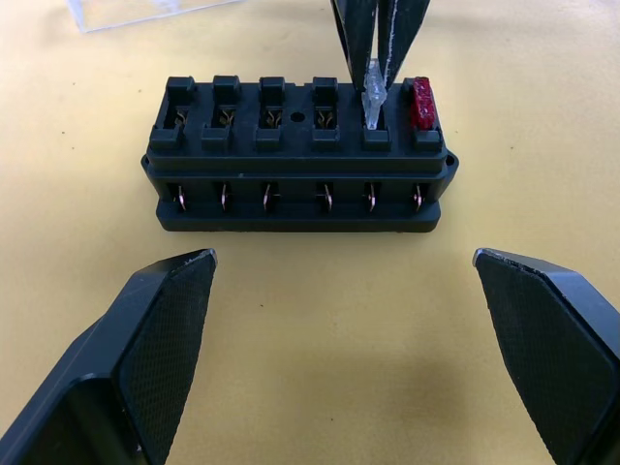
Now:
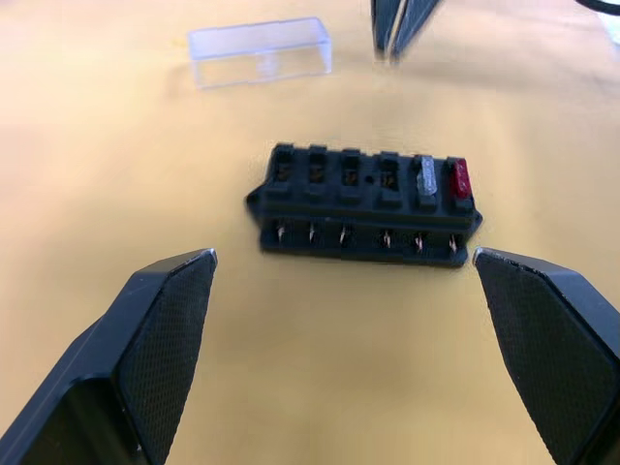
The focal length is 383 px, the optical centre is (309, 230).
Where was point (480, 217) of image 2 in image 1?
[452, 158]
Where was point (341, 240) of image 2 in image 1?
[265, 205]
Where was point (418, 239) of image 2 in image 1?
[370, 195]
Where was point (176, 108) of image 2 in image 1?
[53, 55]
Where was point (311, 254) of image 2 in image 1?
[227, 228]
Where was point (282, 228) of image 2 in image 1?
[182, 194]
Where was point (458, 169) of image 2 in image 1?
[418, 90]
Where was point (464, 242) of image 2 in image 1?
[434, 193]
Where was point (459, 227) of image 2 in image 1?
[425, 172]
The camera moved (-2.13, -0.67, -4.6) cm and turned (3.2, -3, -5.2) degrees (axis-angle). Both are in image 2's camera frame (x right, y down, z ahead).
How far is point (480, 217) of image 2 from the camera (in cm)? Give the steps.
In image 1: (452, 158)
Lens distortion: small
With the camera's turn undone = (452, 158) rotated by (-3.2, 3, 5.2) degrees = (479, 193)
Shift in y = 193 − 217 = -24 px
Pixels from centre = 193 − 230 = -37 px
Depth = (focal length × move down − pixels from centre × move ahead) ÷ shift = (383 × (-0.67) − (-37) × (-4.6)) ÷ (-24) = (-256.61 − 170.2) ÷ (-24) = -426.81 ÷ (-24) = 17.8 cm
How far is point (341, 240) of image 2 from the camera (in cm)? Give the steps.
In image 1: (265, 205)
Lens distortion: small
With the camera's turn undone = (265, 205) rotated by (-3.2, 3, 5.2) degrees = (287, 224)
Shift in x = 287 − 341 = -54 px
Pixels from centre = 287 − 309 = -22 px
Depth = (focal length × move right − pixels from centre × move ahead) ÷ shift = (383 × (-2.13) − (-22) × (-4.6)) ÷ (-54) = (-815.79 − 101.2) ÷ (-54) = -916.99 ÷ (-54) = 17.0 cm
